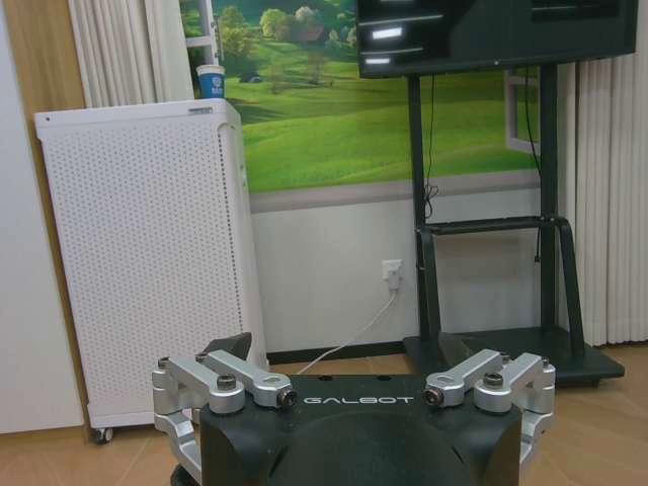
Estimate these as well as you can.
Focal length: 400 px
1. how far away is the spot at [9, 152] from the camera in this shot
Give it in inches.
about 45.1 inches
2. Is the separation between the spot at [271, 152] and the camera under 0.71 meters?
no
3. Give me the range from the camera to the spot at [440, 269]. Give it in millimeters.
about 1747 millimeters
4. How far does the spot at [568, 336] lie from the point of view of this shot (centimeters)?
about 162.2 centimeters
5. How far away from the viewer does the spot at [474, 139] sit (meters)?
about 1.665 meters
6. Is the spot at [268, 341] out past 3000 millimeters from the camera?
no
